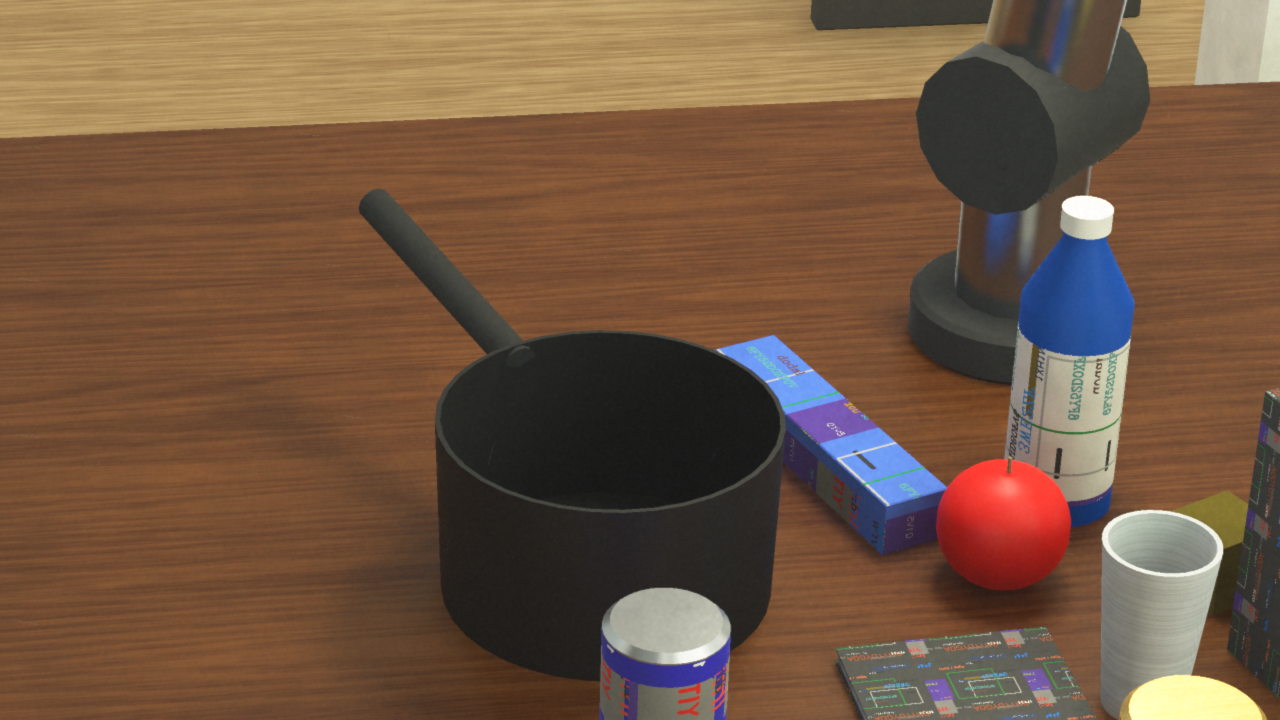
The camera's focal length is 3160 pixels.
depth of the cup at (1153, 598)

1.70 meters

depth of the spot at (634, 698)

1.60 meters

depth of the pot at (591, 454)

1.92 meters

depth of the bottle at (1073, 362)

1.87 meters

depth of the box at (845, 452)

1.92 meters

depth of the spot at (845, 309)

2.15 meters

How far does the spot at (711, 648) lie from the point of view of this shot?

1.60 meters

